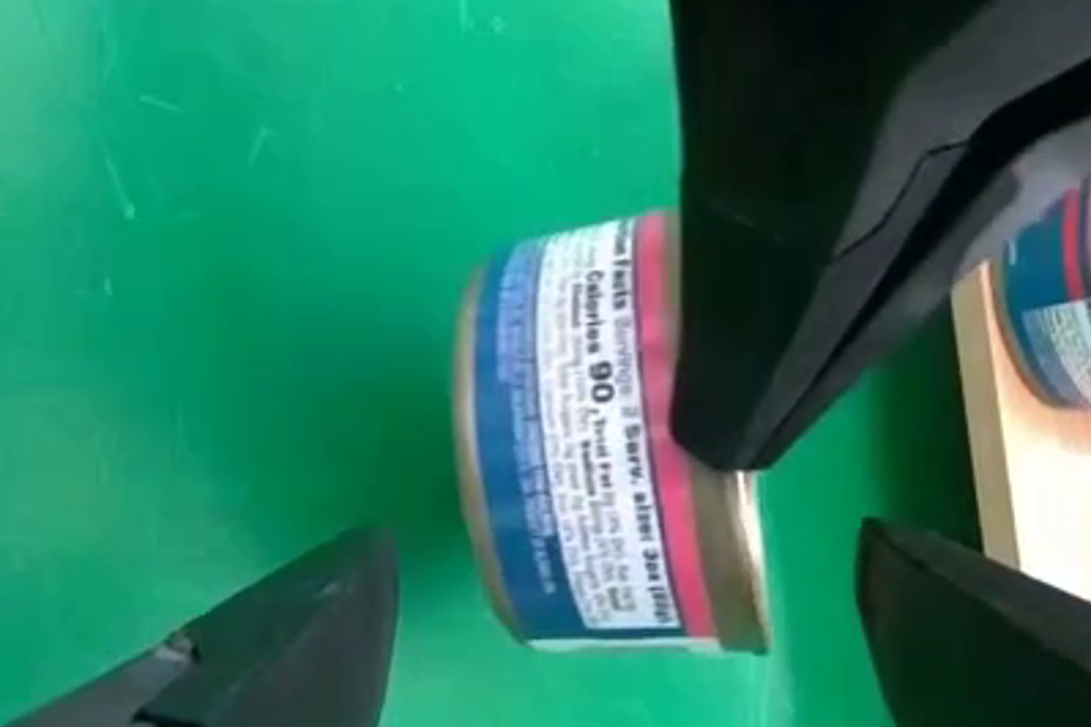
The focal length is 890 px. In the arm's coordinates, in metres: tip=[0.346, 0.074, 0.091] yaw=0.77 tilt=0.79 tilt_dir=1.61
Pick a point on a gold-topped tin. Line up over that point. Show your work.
Gold-topped tin: at (597, 435)
Spot straight below the gripper: (497, 563)
Offset right in the image: about 0.007 m
Offset up in the image: about 0.018 m
Image right, in the arm's axes = (cos(yaw), sin(yaw)) = (cos(0.77), sin(0.77)) = (0.718, 0.696)
Image up, in the arm's axes = (-sin(yaw), cos(yaw)) = (-0.696, 0.718)
Move = offset right * image right + offset up * image up = 0.007 * (0.718, 0.696) + 0.018 * (-0.696, 0.718) = (-0.008, 0.018) m
Target = tip + move = (0.346, 0.074) + (-0.008, 0.018) = (0.338, 0.092) m
Distance to move = sqrt((-0.008)^2 + 0.018^2) = 0.01970 m
Lined up before the move (within 0.02 m)? 0.01970 < 0.02, so yes
